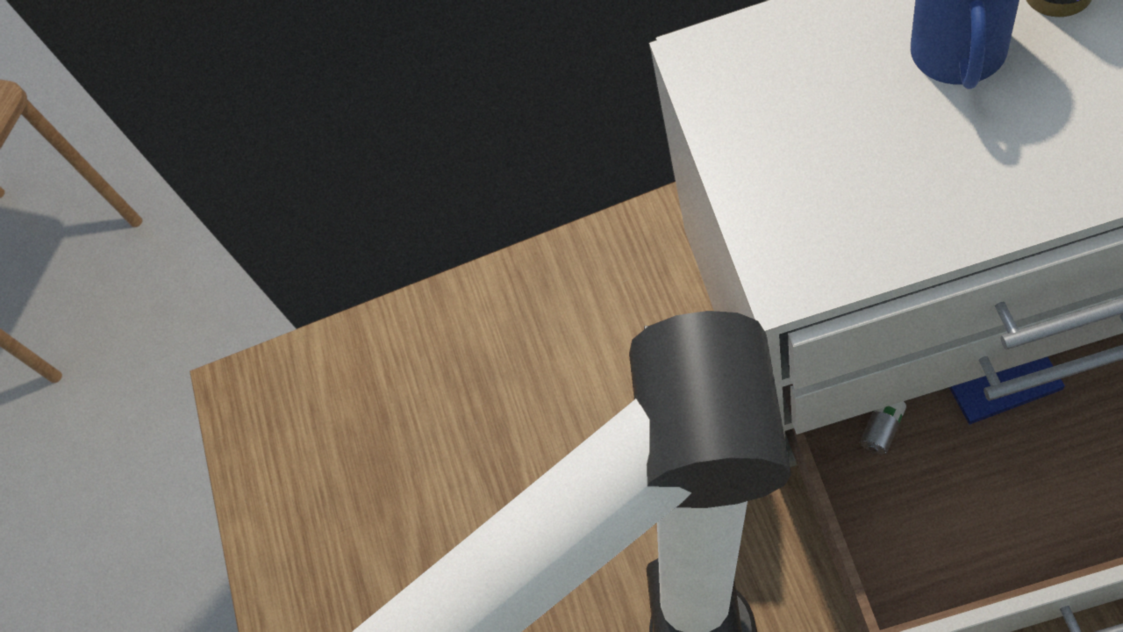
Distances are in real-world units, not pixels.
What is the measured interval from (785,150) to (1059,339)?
0.285 meters

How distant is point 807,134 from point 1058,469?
0.399 metres

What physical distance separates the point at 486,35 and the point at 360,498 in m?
0.612

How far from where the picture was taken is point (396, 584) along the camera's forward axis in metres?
1.134

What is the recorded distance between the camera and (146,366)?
2.403m

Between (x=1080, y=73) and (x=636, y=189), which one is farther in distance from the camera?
(x=636, y=189)

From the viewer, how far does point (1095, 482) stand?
103.7cm

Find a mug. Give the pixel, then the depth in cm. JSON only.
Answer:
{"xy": [954, 34], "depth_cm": 85.8}

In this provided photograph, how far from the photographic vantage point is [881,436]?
3.496 feet

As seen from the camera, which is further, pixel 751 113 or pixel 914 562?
pixel 914 562

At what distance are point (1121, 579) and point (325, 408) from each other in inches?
30.04

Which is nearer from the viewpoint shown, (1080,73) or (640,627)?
(1080,73)

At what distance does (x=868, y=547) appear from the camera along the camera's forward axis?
3.441ft

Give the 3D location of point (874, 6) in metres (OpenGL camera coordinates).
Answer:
(0.254, 0.251, -0.954)

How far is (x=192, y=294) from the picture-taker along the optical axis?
2462 millimetres

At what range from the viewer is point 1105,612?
100.4cm

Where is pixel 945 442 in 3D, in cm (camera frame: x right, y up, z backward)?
(35.2, -11.6, -107.8)

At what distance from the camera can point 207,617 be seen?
2134mm
